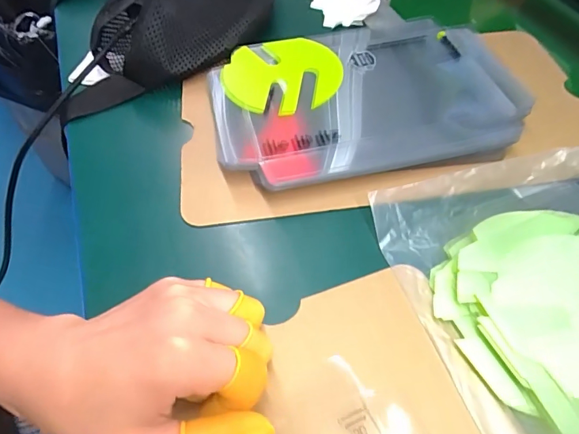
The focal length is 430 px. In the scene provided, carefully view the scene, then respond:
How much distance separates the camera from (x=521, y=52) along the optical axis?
0.382 m

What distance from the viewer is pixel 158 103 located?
0.381 m

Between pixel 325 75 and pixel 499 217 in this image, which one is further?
pixel 325 75

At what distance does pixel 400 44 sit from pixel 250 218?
21.2 centimetres

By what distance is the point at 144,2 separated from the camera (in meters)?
0.387

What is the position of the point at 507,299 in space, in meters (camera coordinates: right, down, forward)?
(0.122, 0.046, 0.239)

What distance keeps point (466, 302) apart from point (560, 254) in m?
0.066

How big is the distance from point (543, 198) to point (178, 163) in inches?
10.37

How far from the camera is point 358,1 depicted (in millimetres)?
434

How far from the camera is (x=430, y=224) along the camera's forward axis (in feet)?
0.940

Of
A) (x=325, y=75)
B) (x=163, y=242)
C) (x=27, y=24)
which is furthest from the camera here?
(x=27, y=24)

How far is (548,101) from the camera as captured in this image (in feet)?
1.166

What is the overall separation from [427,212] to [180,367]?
0.190 metres

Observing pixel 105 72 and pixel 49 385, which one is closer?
pixel 49 385

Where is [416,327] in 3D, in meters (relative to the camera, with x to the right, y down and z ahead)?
(0.073, 0.063, 0.244)

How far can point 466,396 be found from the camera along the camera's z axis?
22.2 cm

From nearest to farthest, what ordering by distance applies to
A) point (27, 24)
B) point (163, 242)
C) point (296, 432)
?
point (296, 432), point (163, 242), point (27, 24)

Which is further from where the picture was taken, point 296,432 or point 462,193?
point 462,193

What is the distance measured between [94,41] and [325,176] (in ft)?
0.806

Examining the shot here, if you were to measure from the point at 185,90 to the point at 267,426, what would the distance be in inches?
11.41

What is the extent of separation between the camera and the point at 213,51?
37.6cm

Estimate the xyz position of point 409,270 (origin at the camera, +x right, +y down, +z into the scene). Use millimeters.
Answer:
(76, 34, 268)

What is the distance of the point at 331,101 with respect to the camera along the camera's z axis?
0.334 metres
